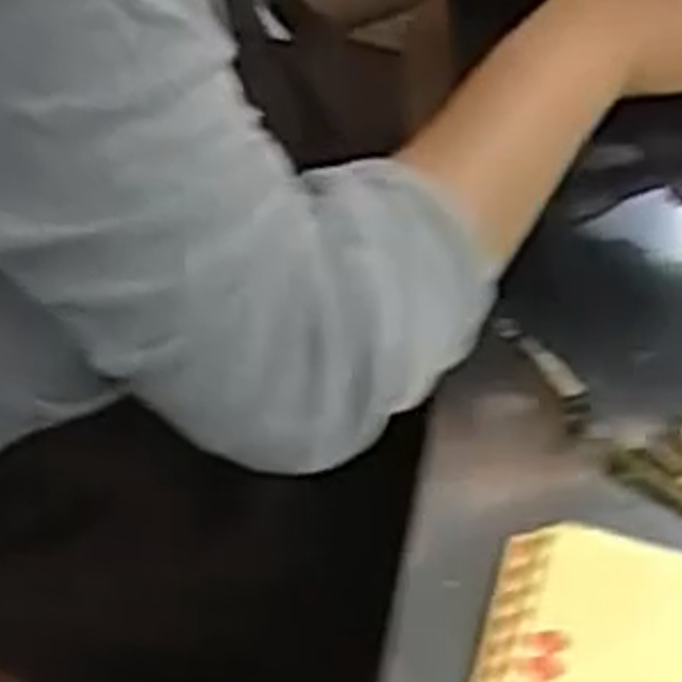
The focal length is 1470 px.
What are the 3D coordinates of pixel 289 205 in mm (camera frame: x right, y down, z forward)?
(-20, -55, 610)

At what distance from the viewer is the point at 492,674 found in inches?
21.62

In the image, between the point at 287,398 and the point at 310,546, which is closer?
the point at 287,398

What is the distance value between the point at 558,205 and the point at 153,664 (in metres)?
0.33

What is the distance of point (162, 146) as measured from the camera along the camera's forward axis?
0.56 metres

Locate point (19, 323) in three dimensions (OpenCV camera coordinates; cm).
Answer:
(-14.5, -0.7, 68.5)

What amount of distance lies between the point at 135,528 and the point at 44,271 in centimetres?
20.1

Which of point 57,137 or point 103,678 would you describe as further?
point 103,678

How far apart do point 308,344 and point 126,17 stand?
14.0cm

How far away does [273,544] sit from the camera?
751mm

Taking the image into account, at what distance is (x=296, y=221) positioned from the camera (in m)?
0.60

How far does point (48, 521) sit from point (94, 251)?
0.23 metres

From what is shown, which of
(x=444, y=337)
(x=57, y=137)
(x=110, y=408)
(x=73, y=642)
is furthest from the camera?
(x=73, y=642)

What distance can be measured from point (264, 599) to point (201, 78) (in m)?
0.29

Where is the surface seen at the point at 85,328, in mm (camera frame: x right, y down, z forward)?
(-103, -4, 609)

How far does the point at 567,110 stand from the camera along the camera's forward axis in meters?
0.71

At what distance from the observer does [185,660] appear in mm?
795

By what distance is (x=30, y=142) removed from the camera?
56.3 cm

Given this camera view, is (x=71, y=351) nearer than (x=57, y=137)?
No

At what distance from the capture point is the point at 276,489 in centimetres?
73.7

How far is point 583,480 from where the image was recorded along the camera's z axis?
0.69 m

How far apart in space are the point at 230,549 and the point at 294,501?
4.6 centimetres

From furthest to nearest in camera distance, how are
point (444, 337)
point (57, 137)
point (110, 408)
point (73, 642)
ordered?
point (73, 642) → point (110, 408) → point (444, 337) → point (57, 137)
